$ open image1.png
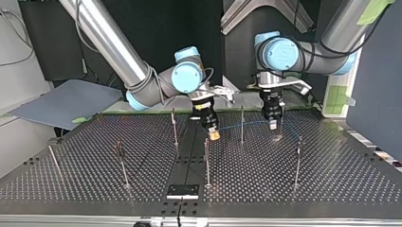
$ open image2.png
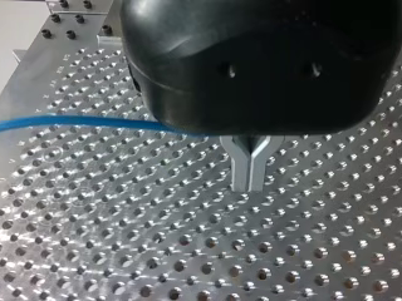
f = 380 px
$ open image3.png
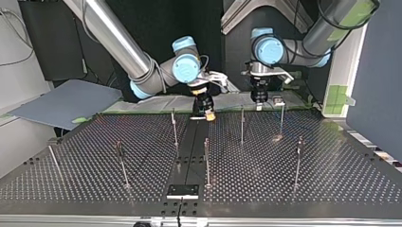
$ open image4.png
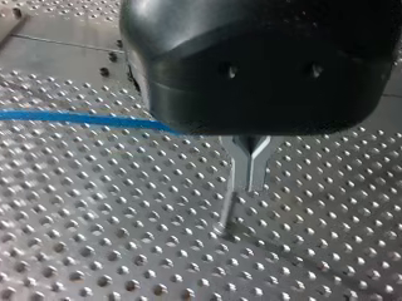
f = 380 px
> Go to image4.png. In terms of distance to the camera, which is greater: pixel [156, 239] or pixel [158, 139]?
Pixel [158, 139]
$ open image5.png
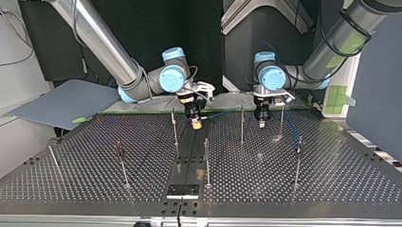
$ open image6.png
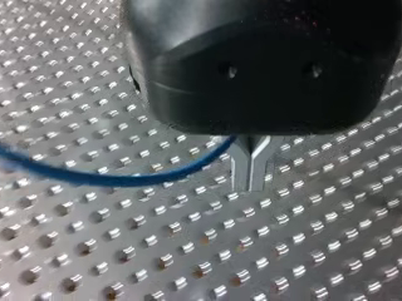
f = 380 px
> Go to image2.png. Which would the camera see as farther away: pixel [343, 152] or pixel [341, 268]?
Pixel [343, 152]
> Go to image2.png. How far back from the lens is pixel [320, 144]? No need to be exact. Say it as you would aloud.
Thirty-three centimetres
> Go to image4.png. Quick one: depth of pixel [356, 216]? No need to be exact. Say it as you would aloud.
Thirty-three centimetres
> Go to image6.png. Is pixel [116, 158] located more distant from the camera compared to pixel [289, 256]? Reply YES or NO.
YES
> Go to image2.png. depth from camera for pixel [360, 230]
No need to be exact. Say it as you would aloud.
Twenty-eight centimetres
